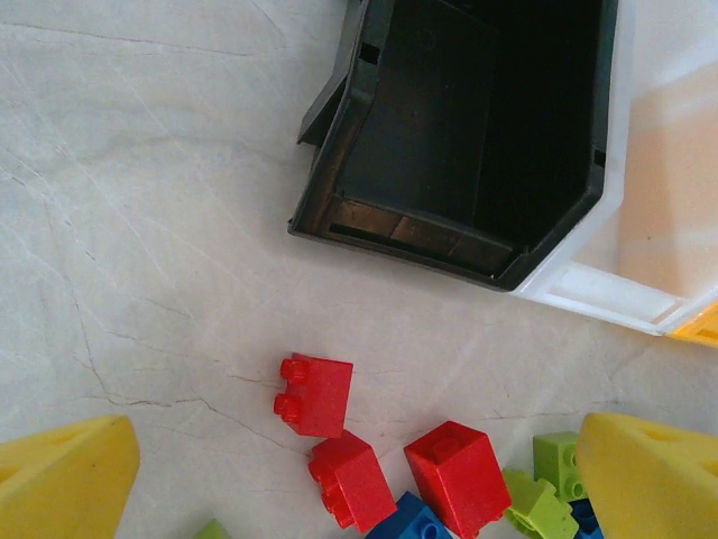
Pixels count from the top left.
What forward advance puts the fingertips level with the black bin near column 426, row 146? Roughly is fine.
19cm
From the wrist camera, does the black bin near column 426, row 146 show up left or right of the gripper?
Right
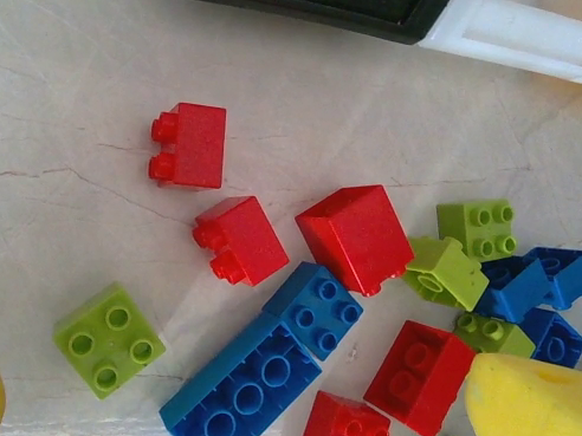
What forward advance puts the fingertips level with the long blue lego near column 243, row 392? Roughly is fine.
7cm
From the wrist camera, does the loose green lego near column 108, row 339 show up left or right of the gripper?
Left
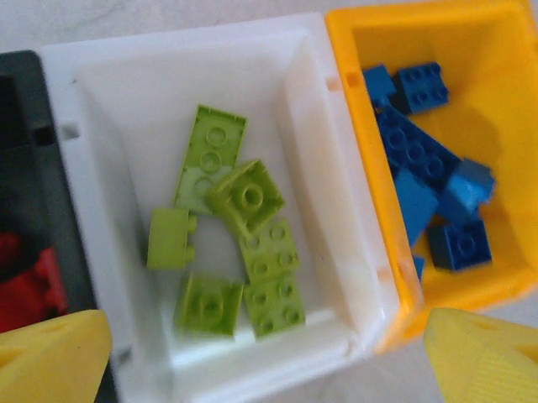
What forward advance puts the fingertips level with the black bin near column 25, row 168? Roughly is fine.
11cm
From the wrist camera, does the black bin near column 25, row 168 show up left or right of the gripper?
Left
